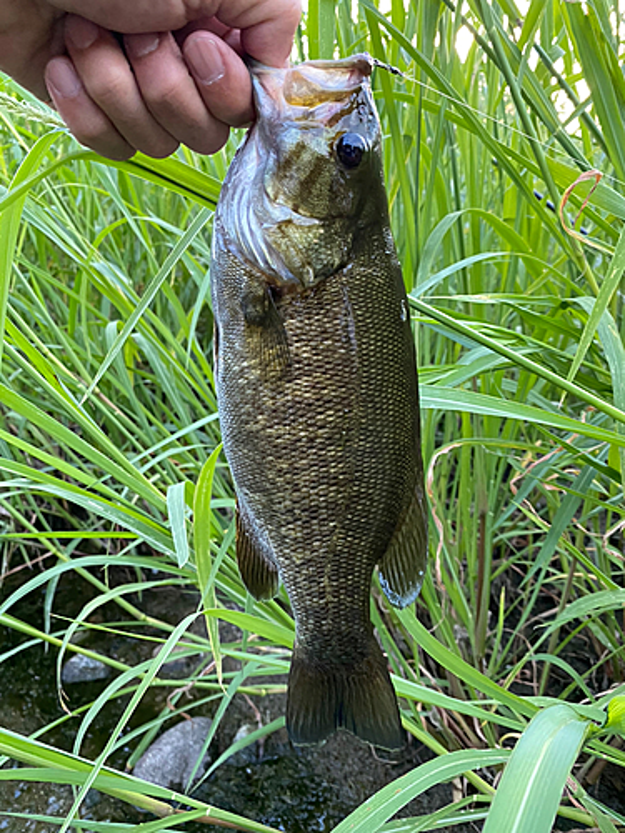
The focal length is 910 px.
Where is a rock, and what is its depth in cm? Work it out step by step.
Pixel: (175, 755)
Edges: (145, 780), (210, 720)
Span in the image = sqrt((210 - 145)^2 + (780 - 720)^2) = 88 px
True span ≈ 4.8 cm
Depth = focal length * true span / span in the image = 910 * 4.8 / 88 = 49.6 cm
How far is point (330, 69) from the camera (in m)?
0.294
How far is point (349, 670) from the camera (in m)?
0.319
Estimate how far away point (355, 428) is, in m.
0.297
